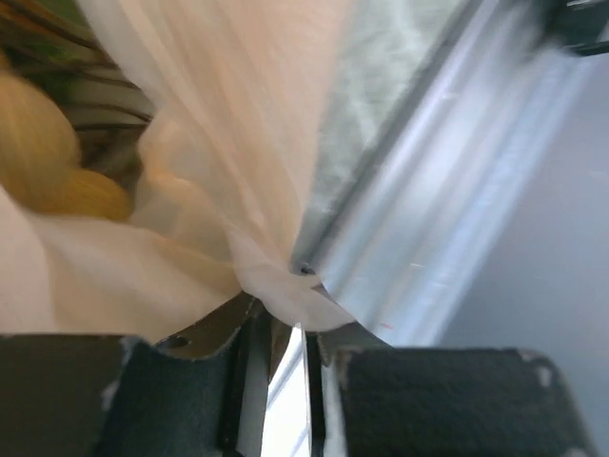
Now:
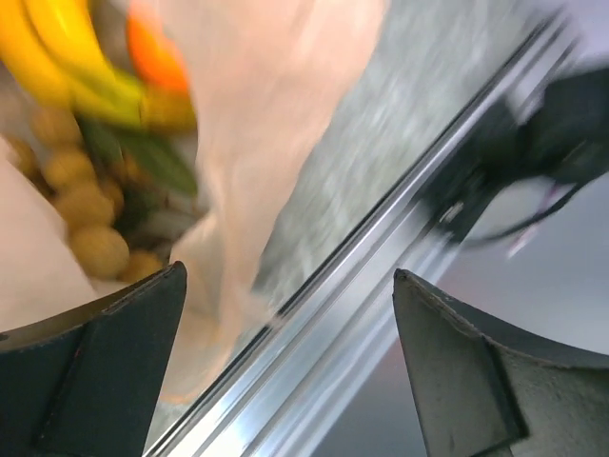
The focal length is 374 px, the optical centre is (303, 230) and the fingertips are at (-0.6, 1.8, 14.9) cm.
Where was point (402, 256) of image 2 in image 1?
[507, 85]
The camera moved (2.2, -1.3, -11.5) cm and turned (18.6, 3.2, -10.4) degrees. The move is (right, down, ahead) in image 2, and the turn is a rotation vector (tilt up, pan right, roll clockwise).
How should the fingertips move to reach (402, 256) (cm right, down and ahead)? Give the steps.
Match in image 1: (507, 85)
Lens distortion: small
With the camera's turn undone = (507, 85) rotated by (-18.6, -3.2, 10.4) degrees = (481, 248)
Parallax in x = 481 - 402 = 79 px
Pixels from centre = 481 - 303 = 178 px
Depth = (focal length * move right - pixels from centre * move ahead) / parallax = (374 * 2.2 - 178 * (-11.5)) / 79 = (822.8 - (-2047)) / 79 = 2869.8 / 79 = 36.3 cm
Right of the camera = (x - centre x) * depth / focal length = (402 - 303) * 36.3 / 374 = 9.6 cm
Down from the camera = (y - centre y) * depth / focal length = (256 - 230) * 36.3 / 374 = 2.5 cm
From the fingertips = (right, down, depth) - fingertips = (9.6, 2.5, 36.3) - (-0.6, 1.8, 14.9) = (10.2, 0.7, 21.4) cm
Between the fingers? no
